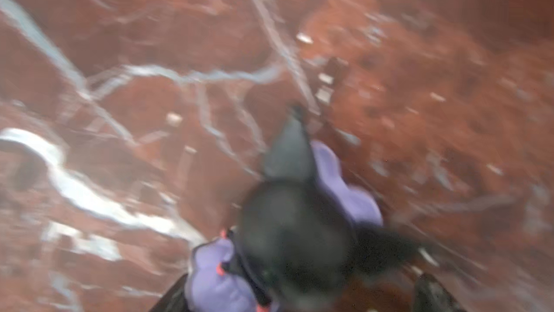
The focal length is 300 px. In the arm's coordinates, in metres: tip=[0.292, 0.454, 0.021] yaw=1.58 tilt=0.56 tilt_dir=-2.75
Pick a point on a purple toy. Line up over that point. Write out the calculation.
Purple toy: at (219, 292)
Spot straight below the gripper: (306, 272)
Gap right in the image ≈ -0.016 m
Gap up in the image ≈ 0.008 m (as if seen from straight overhead; perspective puts the point's pixel below the landing spot)
Image right, in the arm's axes = (cos(yaw), sin(yaw)) = (cos(1.58), sin(1.58)) = (-0.009, 1.000)
Image up, in the arm's axes = (-sin(yaw), cos(yaw)) = (-1.000, -0.009)
Move = gap right × image right + gap up × image up = -0.016 × (-0.009, 1.000) + 0.008 × (-1.000, -0.009) = (-0.008, -0.016) m
Target = tip + move = (0.292, 0.454) + (-0.008, -0.016) = (0.284, 0.438) m
Distance to move = √((-0.008)² + (-0.016)²) = 0.018 m
Lined up already (within 0.02 m)? 0.018 < 0.02, so yes
